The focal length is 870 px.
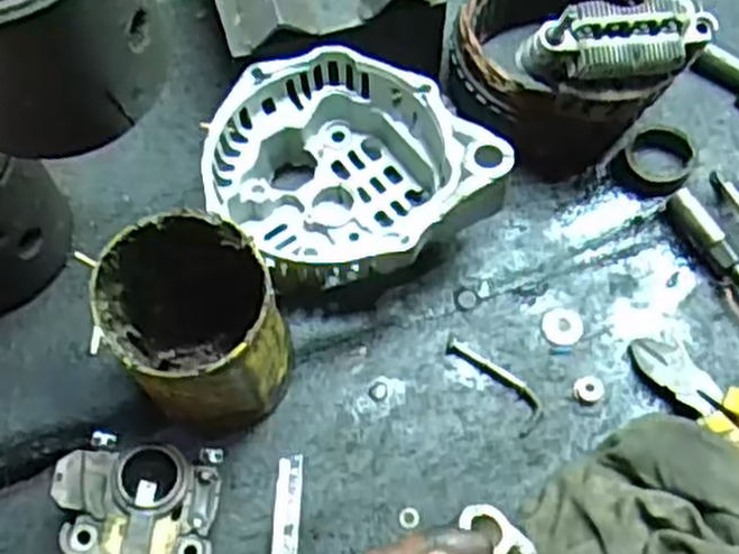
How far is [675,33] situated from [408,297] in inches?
7.48

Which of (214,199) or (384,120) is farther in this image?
(384,120)

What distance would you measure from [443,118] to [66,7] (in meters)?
0.207

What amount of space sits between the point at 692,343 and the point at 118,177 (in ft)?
1.116

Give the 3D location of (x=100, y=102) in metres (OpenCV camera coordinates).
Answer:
(-0.099, -0.064, 0.320)

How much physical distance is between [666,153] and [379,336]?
0.199 metres

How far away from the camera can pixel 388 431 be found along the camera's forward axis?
17.75 inches

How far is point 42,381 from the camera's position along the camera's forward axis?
46.6cm

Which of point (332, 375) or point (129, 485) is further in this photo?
point (332, 375)

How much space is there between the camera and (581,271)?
0.486 meters

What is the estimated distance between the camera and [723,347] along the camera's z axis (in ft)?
1.528

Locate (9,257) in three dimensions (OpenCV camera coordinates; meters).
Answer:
(-0.189, -0.010, 0.454)

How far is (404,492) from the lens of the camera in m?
0.440

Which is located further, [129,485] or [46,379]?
[46,379]

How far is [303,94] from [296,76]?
0.011 m

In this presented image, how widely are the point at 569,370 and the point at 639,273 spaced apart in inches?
2.86

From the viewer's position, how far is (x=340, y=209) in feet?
1.584

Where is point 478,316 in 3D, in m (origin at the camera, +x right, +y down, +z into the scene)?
(0.059, 0.022, 0.475)

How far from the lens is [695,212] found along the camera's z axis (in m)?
0.481

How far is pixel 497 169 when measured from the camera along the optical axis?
41.6 cm

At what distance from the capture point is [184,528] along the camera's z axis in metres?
0.413
